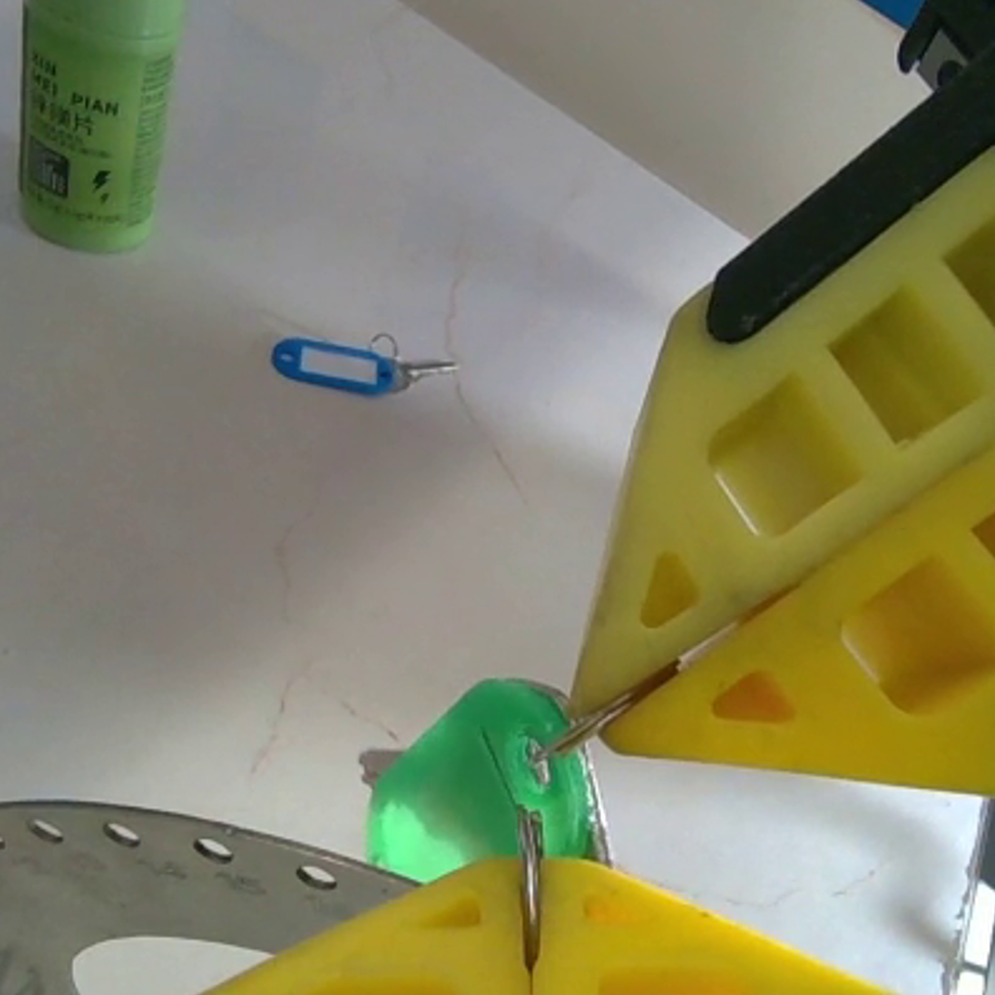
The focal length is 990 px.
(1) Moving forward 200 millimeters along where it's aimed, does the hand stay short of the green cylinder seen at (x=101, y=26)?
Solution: Yep.
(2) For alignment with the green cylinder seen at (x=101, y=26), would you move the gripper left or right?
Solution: Going by the photo, left.
